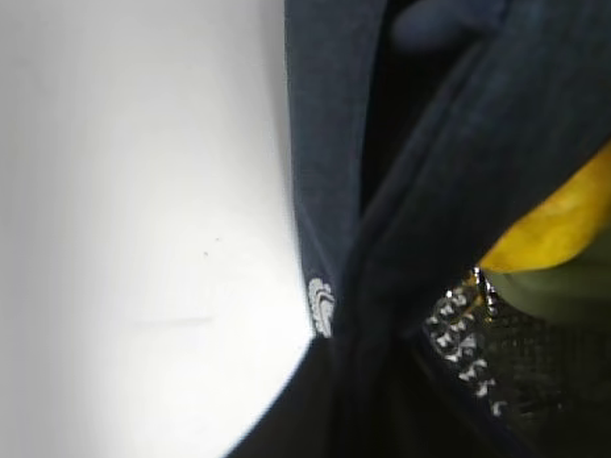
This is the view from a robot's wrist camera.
Which is further off, pixel column 256, row 244 or pixel column 385, row 382?
1: pixel column 256, row 244 2: pixel column 385, row 382

1: pixel column 256, row 244

Which is further off, pixel column 157, row 186 or pixel column 316, row 378?
1: pixel column 157, row 186 2: pixel column 316, row 378

1: pixel column 157, row 186

depth from camera for pixel column 103, row 45
1: 26.8 cm 2: 41.7 cm

1: 26.8 cm

Distance of pixel column 116, row 244 from the lens?
1: 17.7 cm 2: 28.4 cm

2: 28.4 cm

Can you tell how far pixel column 196, row 216 is from the camera?
1: 13.2 cm 2: 6.2 cm 3: 28.2 cm 4: 2.9 cm

3: 28.2 cm

Pixel column 385, row 382 and pixel column 157, row 186: distance?
1: 20.0 cm 2: 29.0 cm

1: 20.0 cm

